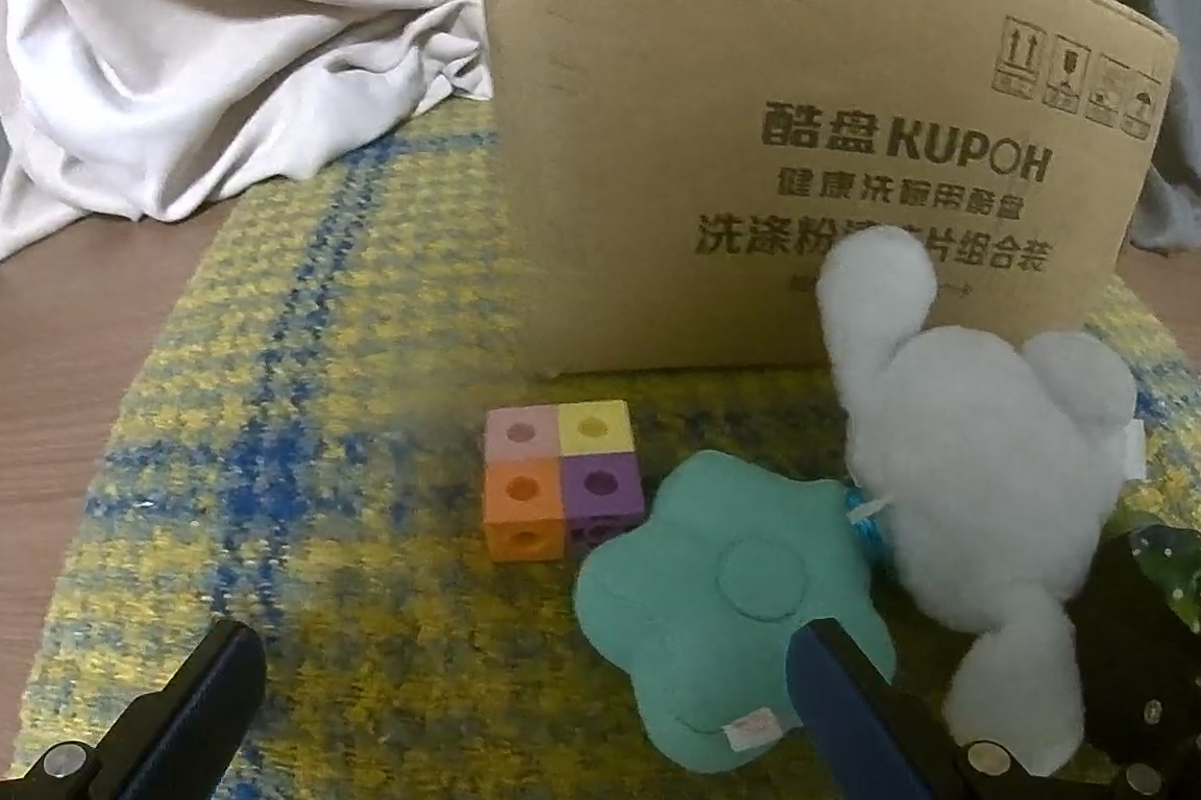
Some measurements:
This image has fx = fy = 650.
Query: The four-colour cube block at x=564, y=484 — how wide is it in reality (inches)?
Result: Edge to edge, the four-colour cube block at x=564, y=484 spans 1.6 inches.
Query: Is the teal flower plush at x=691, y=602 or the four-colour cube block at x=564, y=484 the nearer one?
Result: Between the teal flower plush at x=691, y=602 and the four-colour cube block at x=564, y=484, the lens is nearest to the teal flower plush.
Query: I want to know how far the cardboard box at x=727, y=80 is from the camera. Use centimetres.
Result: From where the picture was taken, the cardboard box at x=727, y=80 is about 13.5 centimetres away.
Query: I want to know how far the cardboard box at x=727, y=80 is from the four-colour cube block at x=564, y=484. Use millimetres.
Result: The direct distance between the cardboard box at x=727, y=80 and the four-colour cube block at x=564, y=484 works out to 111 millimetres.
